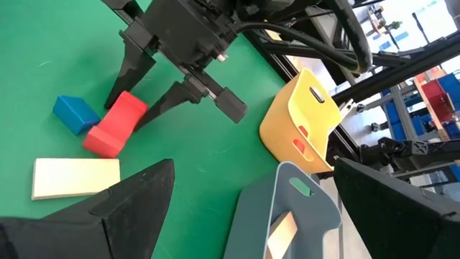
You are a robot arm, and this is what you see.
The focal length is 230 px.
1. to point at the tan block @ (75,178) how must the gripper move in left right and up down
left 0.139 meters, then down 0.046 meters
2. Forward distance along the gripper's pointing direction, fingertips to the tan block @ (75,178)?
approximately 0.068 meters
